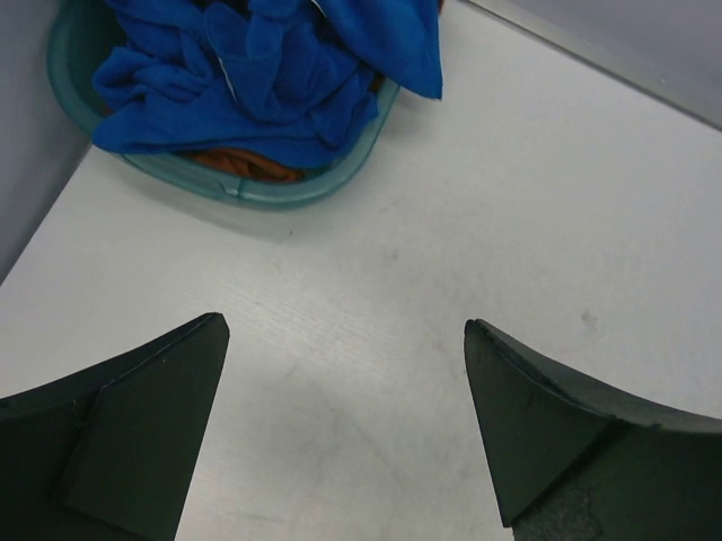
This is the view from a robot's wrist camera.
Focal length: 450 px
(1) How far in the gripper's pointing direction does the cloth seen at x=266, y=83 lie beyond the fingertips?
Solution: Looks like 192 millimeters.
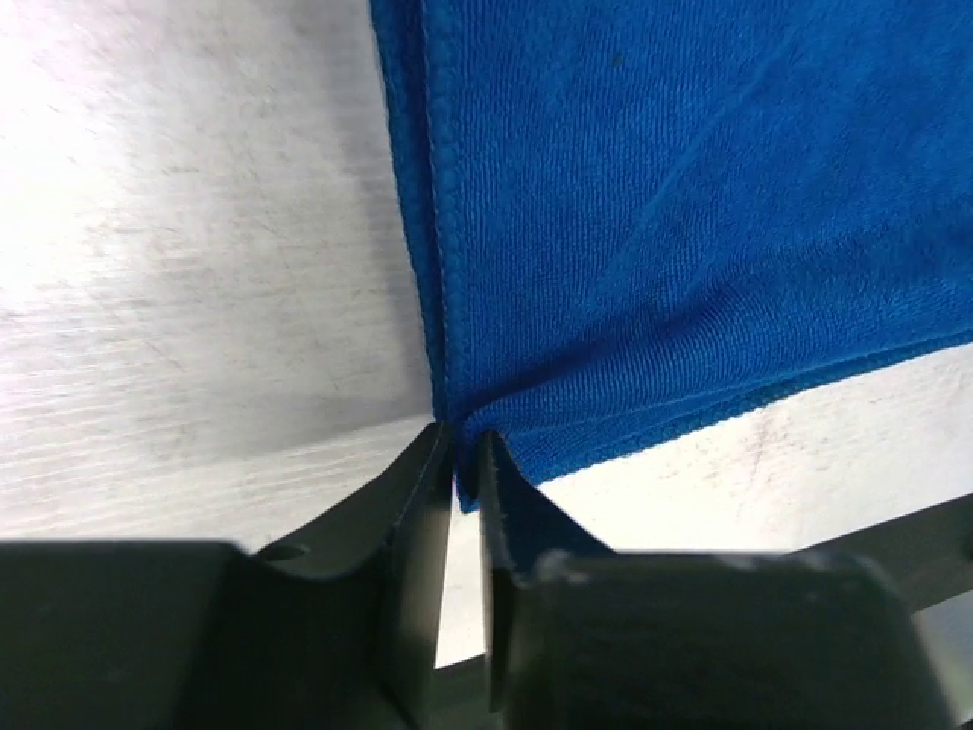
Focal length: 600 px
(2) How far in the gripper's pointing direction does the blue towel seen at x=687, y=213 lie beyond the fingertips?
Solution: Looks like 42 millimeters.
